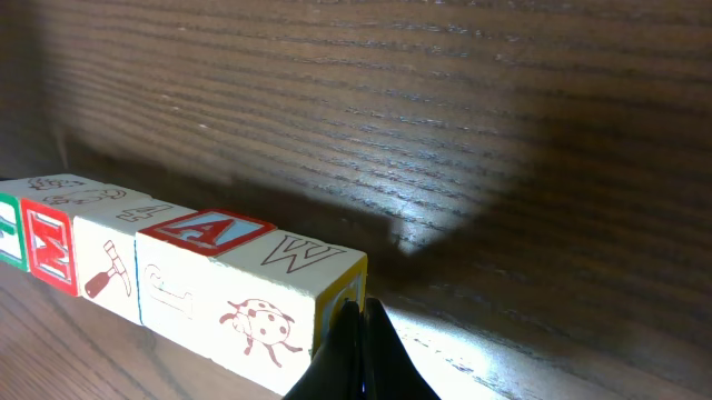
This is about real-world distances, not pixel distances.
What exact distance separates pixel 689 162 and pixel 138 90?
0.521 feet

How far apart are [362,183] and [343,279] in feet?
0.087

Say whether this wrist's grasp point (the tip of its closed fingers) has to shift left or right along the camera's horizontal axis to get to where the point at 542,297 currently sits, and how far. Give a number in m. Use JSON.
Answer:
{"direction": "right", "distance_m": 0.045}

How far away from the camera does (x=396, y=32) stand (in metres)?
0.087

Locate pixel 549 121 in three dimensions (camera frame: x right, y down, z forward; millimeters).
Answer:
(42, -17, 77)

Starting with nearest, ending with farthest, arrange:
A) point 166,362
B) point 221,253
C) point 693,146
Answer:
point 693,146 < point 221,253 < point 166,362

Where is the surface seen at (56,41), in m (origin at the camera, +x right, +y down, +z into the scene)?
(-0.121, -0.064, 0.146)

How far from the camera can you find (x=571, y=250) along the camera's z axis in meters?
0.080

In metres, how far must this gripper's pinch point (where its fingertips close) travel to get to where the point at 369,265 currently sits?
0.019

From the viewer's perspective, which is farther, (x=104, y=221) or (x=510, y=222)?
(x=104, y=221)

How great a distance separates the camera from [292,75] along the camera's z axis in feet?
0.334

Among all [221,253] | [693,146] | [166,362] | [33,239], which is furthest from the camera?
[166,362]

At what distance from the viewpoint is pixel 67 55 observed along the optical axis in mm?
145

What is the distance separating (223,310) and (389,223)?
4.8 cm

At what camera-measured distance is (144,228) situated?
0.104 metres

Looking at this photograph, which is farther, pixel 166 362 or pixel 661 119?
pixel 166 362

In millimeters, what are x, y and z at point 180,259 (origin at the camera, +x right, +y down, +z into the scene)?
(-45, 16, 94)

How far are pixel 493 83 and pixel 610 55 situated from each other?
22mm

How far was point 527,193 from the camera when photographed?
0.082 metres

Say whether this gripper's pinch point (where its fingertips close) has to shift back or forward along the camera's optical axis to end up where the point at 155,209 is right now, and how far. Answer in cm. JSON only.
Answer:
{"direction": "forward", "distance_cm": 2.6}

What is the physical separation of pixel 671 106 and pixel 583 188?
2.1cm

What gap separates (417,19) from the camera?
0.277 feet

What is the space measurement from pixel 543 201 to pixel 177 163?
0.385ft

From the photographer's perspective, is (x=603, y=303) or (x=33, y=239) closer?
(x=603, y=303)

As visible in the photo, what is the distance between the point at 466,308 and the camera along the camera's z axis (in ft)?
0.306

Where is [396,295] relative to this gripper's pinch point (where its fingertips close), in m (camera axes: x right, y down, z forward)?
(0.013, -0.008, 0.006)

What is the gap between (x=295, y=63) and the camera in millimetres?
101
